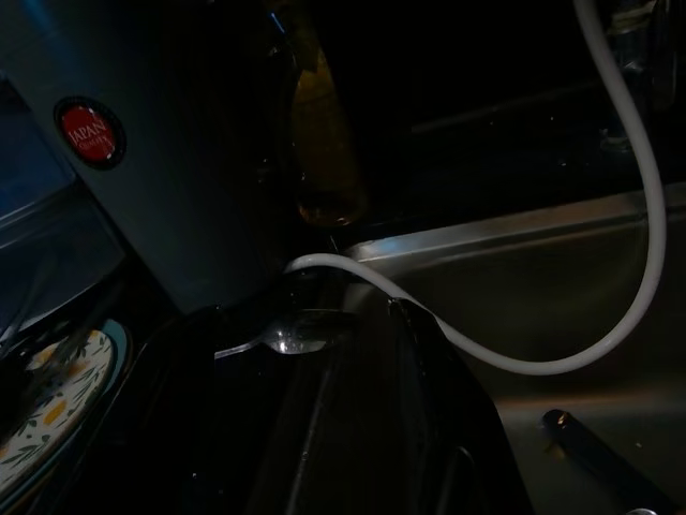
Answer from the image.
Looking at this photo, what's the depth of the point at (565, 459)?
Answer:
Looks like 37.7 cm.
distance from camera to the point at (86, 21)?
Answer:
Maybe 24.6 cm.
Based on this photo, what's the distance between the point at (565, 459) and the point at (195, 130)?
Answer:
Roughly 40.3 cm.
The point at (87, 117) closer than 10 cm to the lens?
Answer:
no
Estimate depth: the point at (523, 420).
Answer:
I'd estimate 40.9 cm.
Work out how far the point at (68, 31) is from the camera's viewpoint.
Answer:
Maybe 24.7 cm.
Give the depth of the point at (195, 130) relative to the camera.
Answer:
29.6 cm, roughly.
